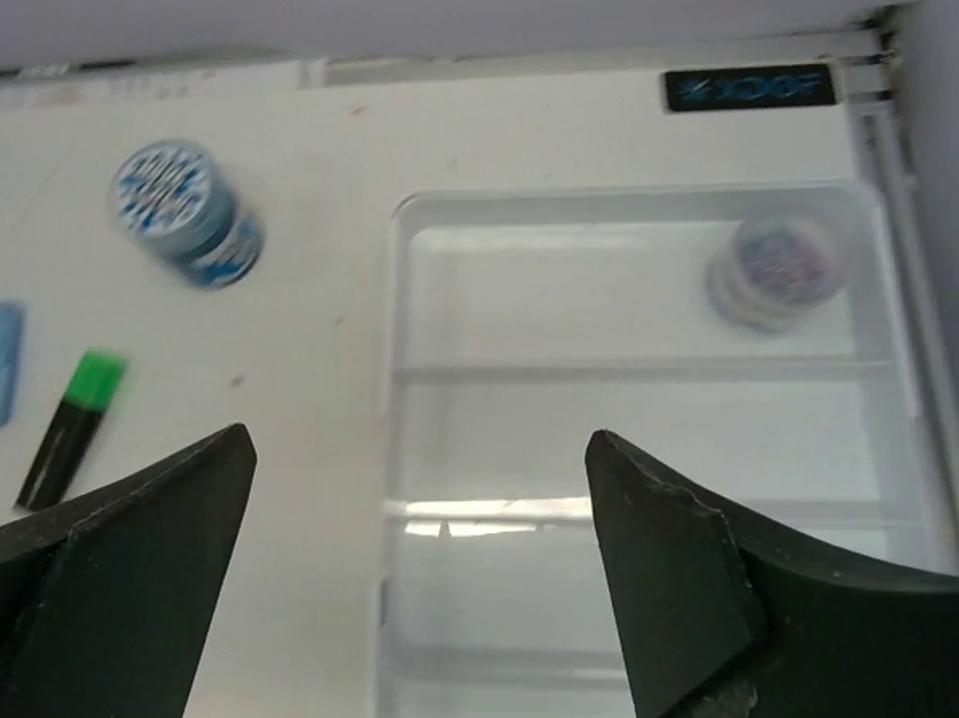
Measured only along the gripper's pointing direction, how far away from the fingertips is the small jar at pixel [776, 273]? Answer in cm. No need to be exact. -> Close to 17 centimetres.
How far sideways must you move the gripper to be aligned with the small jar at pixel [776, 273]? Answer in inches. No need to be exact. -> For the small jar at pixel [776, 273]: 7 inches to the right.
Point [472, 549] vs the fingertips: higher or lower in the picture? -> Point [472, 549] is lower in the picture.
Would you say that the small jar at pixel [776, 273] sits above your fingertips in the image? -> Yes.
